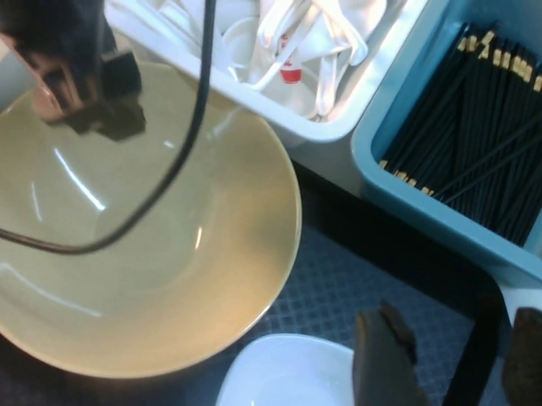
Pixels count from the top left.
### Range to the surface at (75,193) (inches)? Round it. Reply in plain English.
From where the picture was taken, the surface at (75,193) is about 15 in away.

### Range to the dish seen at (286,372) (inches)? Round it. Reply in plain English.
From where the picture was taken, the dish seen at (286,372) is about 15 in away.

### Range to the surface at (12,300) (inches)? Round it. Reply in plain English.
From where the picture was taken, the surface at (12,300) is about 13 in away.

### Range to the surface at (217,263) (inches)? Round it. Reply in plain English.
From where the picture was taken, the surface at (217,263) is about 16 in away.

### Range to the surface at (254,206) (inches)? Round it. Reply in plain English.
From where the picture was taken, the surface at (254,206) is about 15 in away.

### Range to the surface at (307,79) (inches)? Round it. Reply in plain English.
From where the picture was taken, the surface at (307,79) is about 18 in away.

